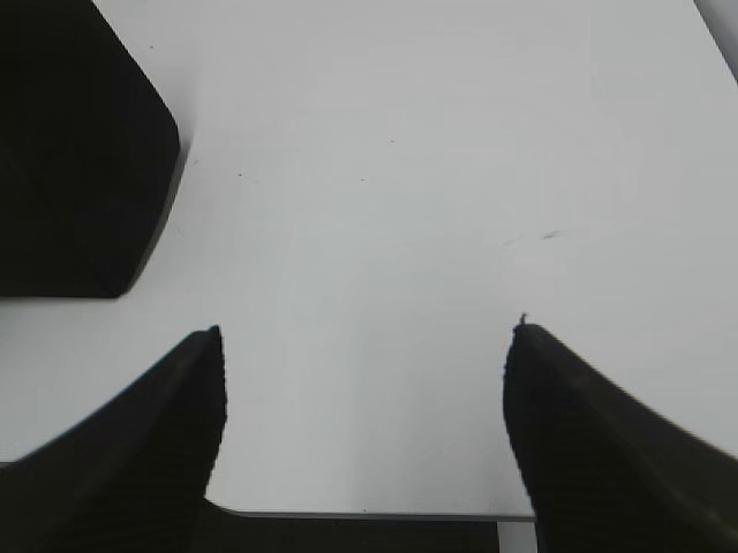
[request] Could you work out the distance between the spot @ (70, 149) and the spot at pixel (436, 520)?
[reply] 11.3 in.
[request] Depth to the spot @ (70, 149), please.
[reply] 12.9 in.
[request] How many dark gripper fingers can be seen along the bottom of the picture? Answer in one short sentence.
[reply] Two dark gripper fingers can be seen.
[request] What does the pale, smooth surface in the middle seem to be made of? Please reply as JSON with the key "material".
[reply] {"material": "possibly smooth laminate or plastic"}
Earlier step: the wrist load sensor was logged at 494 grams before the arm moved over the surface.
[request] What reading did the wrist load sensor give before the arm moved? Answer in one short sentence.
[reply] The wrist load sensor read 494 grams.
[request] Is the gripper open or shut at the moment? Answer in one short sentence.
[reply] The gripper is open.
